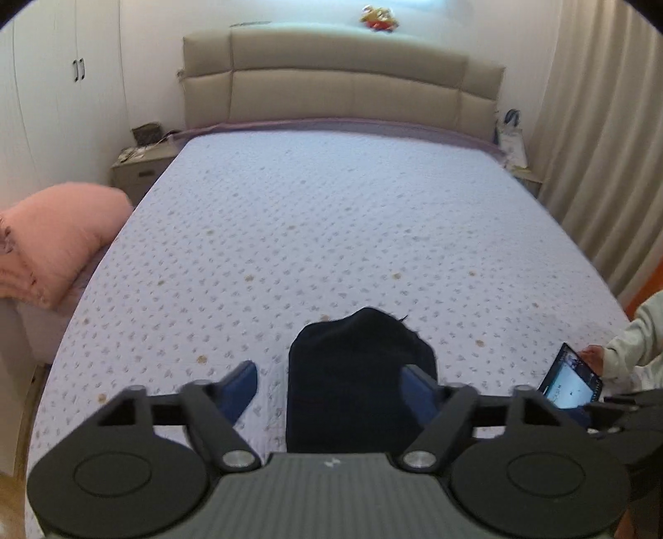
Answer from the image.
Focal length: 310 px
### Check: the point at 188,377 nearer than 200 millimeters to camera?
No.

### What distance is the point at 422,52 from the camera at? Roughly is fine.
1159 millimeters.

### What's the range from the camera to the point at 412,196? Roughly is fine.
914 millimeters.

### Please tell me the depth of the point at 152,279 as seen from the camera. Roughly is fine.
578 millimeters.

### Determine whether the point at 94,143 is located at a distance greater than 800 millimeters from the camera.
Yes.

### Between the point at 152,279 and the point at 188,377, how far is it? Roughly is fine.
264 millimeters.

